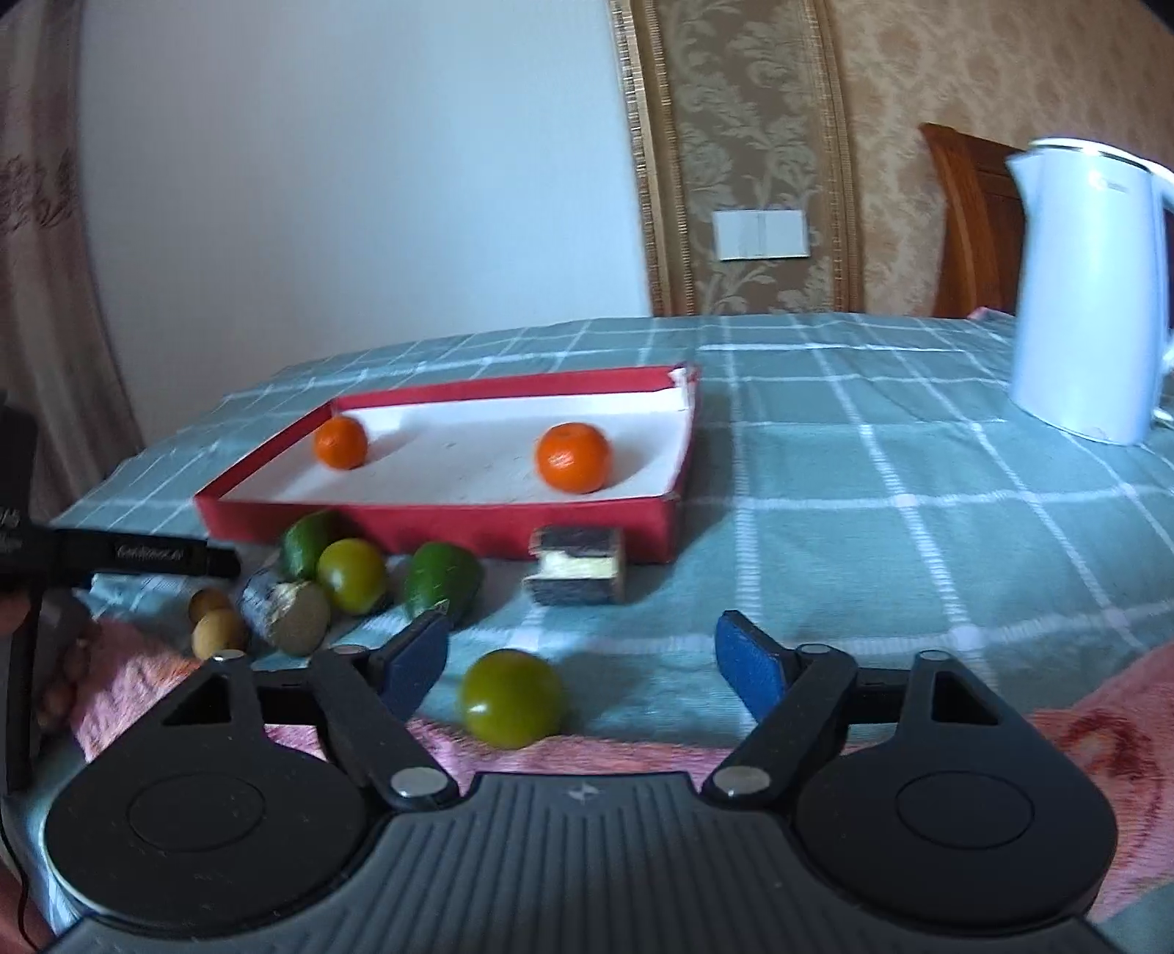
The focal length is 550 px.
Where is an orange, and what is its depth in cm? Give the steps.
Position in the image: (572, 455)
Opposite edges: (536, 458), (611, 458)
Size in the image = 611 - 536 = 75 px
Physical size ≈ 4.2 cm
Distance from the camera = focal length * physical size / size in the image = 550 * 4.2 / 75 = 30.8 cm
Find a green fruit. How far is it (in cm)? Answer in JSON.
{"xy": [511, 693], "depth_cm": 15.4}
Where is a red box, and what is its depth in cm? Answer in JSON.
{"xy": [450, 461], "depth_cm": 37.5}
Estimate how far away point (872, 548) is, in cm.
23.3
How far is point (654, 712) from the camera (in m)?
0.174
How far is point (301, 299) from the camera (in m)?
0.953
